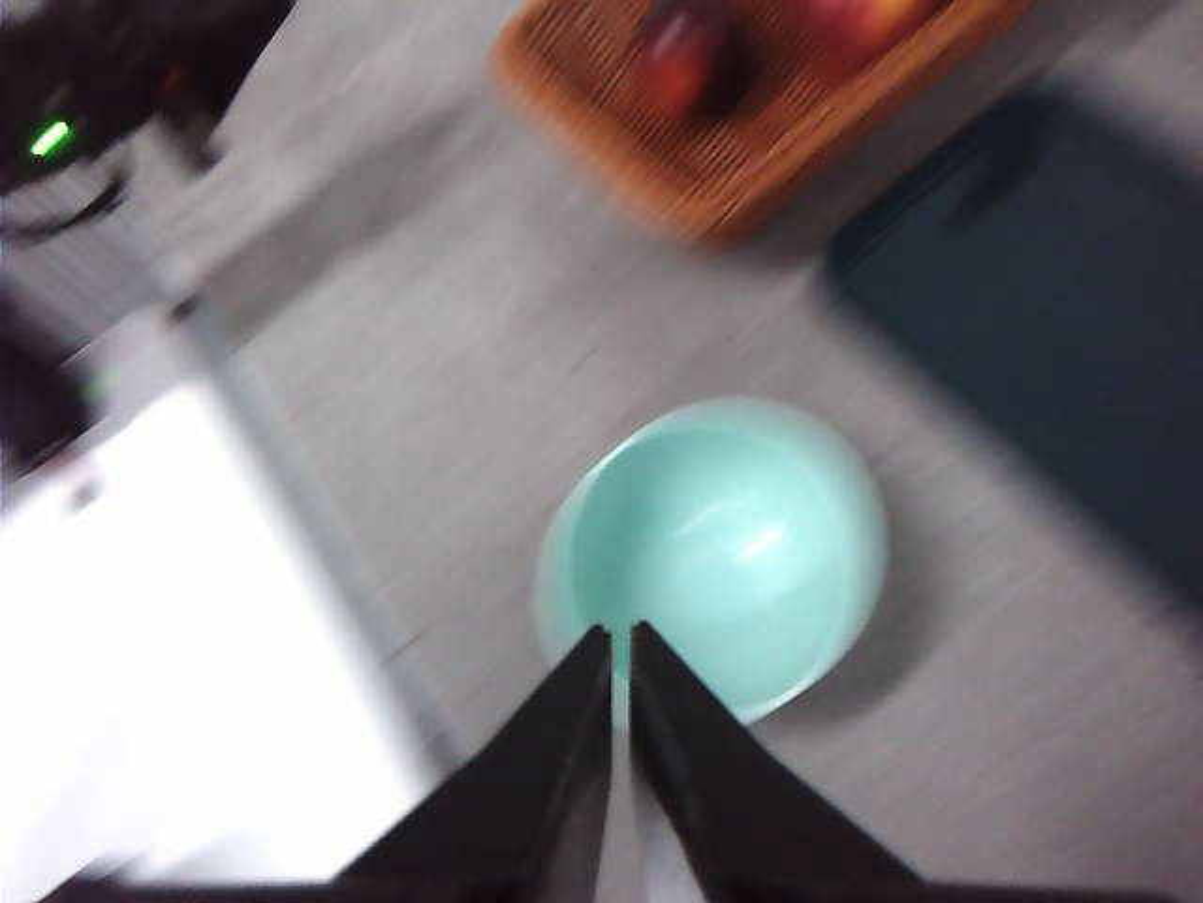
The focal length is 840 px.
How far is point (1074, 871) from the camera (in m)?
0.291
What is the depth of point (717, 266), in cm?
43.8
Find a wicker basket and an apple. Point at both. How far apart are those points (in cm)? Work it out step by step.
Wicker basket: pixel (570, 76), depth ≈ 48.7 cm
Apple: pixel (690, 74), depth ≈ 42.9 cm
Gap across the image ≈ 6.8 cm
Depth gap = 48.7 - 42.9 = 5.8 cm
Distance = √(gap across the image² + depth gap²) = √(6.8² + 5.8²) = 8.9 cm
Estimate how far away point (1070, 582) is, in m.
0.332
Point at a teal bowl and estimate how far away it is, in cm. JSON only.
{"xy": [728, 527], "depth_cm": 36.8}
